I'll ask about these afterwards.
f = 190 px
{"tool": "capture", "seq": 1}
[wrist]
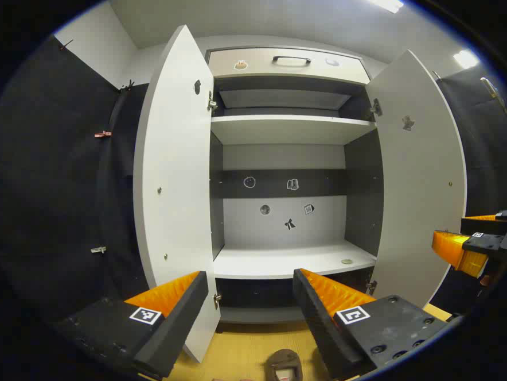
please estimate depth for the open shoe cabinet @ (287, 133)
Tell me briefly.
It's about 21.9 inches away.
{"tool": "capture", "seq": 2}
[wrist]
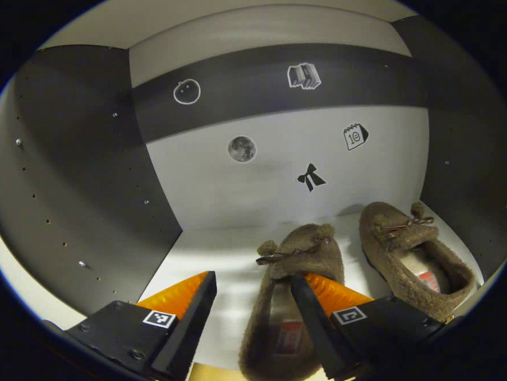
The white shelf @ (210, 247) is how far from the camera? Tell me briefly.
It's about 11.2 inches away.
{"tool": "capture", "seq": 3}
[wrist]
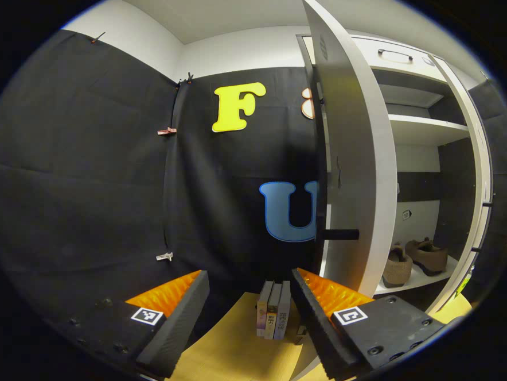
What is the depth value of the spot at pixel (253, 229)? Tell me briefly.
That's 36.1 inches.
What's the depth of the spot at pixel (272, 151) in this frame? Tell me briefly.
Its depth is about 34.8 inches.
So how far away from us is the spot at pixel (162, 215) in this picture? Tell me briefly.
Maybe 32.1 inches.
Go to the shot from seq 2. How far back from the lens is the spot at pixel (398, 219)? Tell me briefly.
Looks like 6.3 inches.
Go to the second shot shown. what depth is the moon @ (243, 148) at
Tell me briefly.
I'd estimate 10.1 inches.
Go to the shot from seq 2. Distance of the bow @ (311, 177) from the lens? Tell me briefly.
Maybe 10.6 inches.
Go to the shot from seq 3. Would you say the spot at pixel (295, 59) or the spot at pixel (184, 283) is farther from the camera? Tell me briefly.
The spot at pixel (295, 59), by depth.
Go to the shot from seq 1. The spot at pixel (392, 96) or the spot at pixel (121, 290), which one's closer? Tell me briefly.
the spot at pixel (392, 96)
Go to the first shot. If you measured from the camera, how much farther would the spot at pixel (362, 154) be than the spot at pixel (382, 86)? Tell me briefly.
Close to 7.6 inches.
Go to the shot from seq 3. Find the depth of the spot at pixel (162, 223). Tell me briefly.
Maybe 32.0 inches.
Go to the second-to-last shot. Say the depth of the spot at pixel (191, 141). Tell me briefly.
Estimated at 10.1 inches.
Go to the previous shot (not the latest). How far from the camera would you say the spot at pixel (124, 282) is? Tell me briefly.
That's 6.7 inches.
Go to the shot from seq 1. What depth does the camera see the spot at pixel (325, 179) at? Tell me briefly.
27.2 inches.
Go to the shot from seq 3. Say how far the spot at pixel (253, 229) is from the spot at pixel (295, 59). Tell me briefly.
approx 47.6 inches
